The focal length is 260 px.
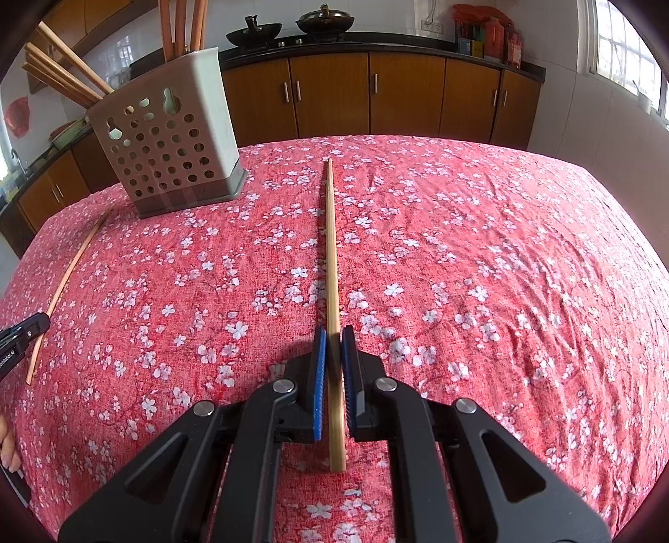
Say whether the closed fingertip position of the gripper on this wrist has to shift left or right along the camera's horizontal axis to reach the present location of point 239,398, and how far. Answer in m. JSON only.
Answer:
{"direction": "left", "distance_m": 0.049}

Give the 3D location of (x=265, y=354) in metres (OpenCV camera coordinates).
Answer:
(-0.037, 0.044, 0.130)

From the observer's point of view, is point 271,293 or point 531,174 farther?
point 531,174

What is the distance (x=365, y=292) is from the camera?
0.15 metres

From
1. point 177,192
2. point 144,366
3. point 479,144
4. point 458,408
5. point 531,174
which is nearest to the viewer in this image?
point 458,408

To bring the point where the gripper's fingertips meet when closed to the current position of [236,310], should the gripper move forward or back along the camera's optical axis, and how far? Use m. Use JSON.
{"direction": "forward", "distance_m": 0.019}

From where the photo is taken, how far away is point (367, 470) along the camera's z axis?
8.9 cm

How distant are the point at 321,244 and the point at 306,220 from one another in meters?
0.03

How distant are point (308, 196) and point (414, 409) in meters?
0.20

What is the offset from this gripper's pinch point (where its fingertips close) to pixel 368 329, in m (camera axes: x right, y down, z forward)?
(0.018, -0.005, 0.008)

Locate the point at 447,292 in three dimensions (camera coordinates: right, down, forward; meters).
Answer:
(0.070, 0.013, 0.149)

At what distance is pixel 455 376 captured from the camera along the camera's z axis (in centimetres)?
11.4

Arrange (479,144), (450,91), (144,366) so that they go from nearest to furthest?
1. (144,366)
2. (479,144)
3. (450,91)

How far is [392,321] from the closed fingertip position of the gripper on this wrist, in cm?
3.4

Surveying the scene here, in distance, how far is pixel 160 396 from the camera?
0.11m

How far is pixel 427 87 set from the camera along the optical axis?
1.05m

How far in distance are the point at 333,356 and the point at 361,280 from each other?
0.181 feet

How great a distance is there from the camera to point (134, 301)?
155mm

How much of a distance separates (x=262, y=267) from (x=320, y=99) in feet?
4.16

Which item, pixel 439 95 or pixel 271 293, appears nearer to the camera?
pixel 271 293

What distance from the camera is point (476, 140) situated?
51.08 inches

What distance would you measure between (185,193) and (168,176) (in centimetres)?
2.6

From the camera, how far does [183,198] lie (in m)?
0.22

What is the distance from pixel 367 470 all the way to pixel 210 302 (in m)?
0.13

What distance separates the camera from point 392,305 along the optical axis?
0.15 metres

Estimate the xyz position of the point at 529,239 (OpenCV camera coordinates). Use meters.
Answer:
(0.172, -0.028, 0.178)
